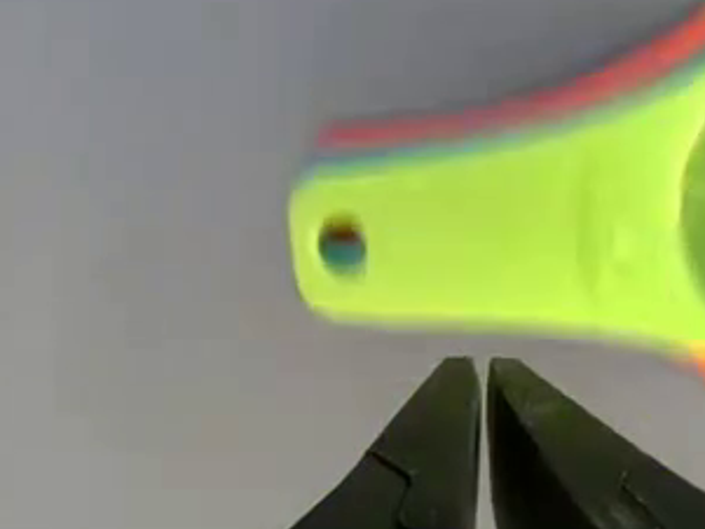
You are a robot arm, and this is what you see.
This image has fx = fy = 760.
Question: As seen in the photo, which lies farther from the camera: pixel <237, 511> or pixel <553, 80>?
A: pixel <553, 80>
B: pixel <237, 511>
Answer: B

Question: At what distance from the camera does pixel <591, 389> appear?
A: 0.202 metres
B: 0.113 metres
Answer: A

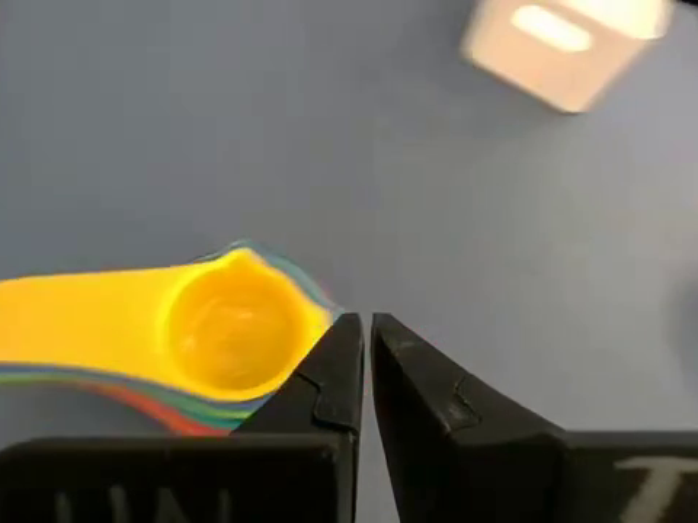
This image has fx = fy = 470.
Question: As seen in the photo, which lies farther from the camera: pixel <85, 427> or pixel <484, 443>?
A: pixel <484, 443>
B: pixel <85, 427>
Answer: B

Question: At what distance from the camera does pixel <601, 347> appear?
A: 0.152 metres
B: 0.570 metres
C: 0.294 metres
Answer: C

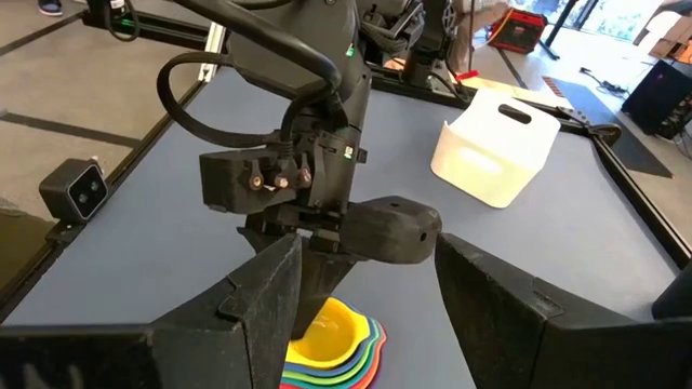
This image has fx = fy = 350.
Question: As seen in the photo, which lies farther from the camera: pixel <541, 238> or pixel <620, 26>?
A: pixel <541, 238>
B: pixel <620, 26>
Answer: B

Question: At what distance from the camera does pixel <517, 155> appear?
A: 0.235 metres
B: 0.065 metres
C: 0.124 metres
D: 0.447 metres
Answer: D

